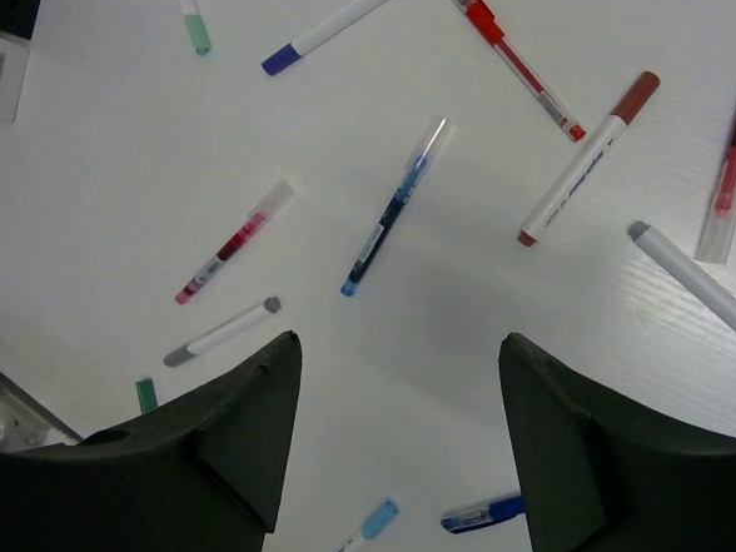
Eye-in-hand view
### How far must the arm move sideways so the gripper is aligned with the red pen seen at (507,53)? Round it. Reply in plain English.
The lateral offset of the red pen seen at (507,53) from the gripper fingertips is 7cm right.

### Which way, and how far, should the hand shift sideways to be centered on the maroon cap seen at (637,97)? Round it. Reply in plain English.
In the left-right direction, the maroon cap seen at (637,97) is displaced from the claw by 14cm right.

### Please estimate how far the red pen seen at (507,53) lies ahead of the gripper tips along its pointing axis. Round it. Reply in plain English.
The gripper's remaining advance to be level with the red pen seen at (507,53) is 23cm.

